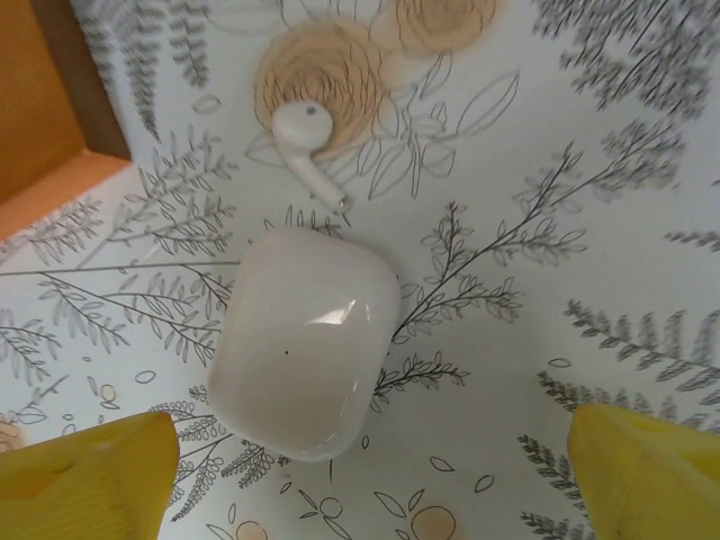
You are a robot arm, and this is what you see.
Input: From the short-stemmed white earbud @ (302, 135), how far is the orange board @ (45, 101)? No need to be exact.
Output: 0.08 m
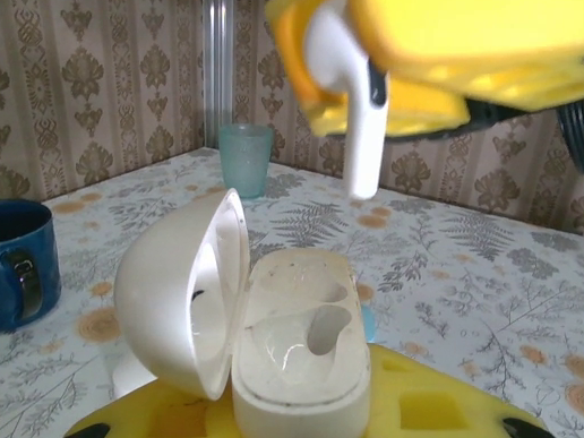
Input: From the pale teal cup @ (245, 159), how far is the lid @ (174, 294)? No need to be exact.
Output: 0.57 m
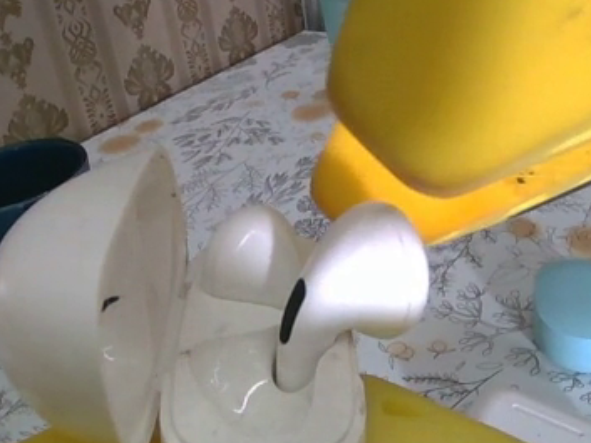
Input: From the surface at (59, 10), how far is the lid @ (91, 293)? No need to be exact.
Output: 0.59 m
